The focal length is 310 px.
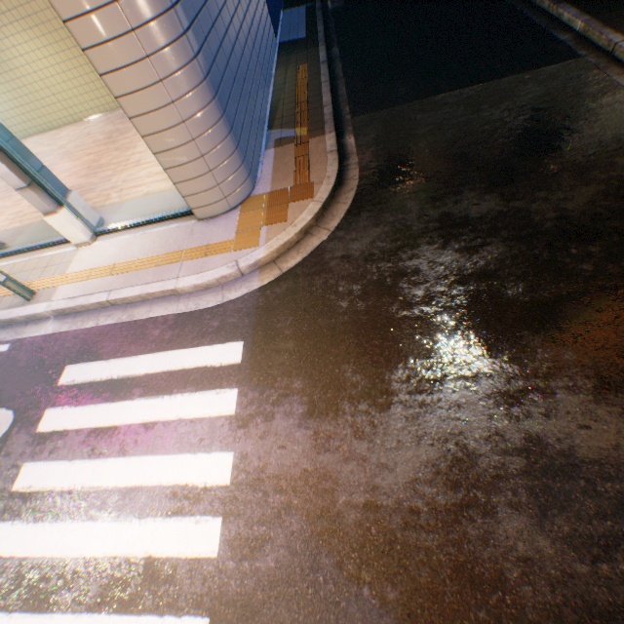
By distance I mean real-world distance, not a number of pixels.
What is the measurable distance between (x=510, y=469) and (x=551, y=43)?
9.39 metres

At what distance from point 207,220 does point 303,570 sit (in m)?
5.71

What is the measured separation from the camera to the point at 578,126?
5.41m

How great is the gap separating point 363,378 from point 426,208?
317cm

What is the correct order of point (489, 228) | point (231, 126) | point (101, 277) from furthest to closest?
point (101, 277), point (231, 126), point (489, 228)

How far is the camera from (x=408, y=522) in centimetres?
299

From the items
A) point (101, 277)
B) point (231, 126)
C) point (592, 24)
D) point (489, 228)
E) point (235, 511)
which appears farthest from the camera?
point (592, 24)

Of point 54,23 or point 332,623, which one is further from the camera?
point 54,23

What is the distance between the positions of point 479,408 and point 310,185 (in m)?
4.70

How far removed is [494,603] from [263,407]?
2.80 m

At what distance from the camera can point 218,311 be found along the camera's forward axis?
5066 millimetres

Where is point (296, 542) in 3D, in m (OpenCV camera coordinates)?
(-0.15, 2.30, 3.11)

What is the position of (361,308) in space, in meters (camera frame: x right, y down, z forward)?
(0.70, -0.05, 4.44)

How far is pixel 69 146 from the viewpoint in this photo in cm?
1059

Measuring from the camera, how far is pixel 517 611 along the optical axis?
2504 millimetres

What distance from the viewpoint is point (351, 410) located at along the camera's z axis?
12.1 ft

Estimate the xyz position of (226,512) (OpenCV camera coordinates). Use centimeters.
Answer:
(-93, 219, 341)

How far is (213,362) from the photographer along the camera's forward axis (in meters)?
4.55

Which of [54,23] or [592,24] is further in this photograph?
[54,23]

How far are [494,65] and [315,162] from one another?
495 cm

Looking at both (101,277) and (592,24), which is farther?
(592,24)

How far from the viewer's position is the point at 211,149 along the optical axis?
5.25 m

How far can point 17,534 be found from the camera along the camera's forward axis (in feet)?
12.6
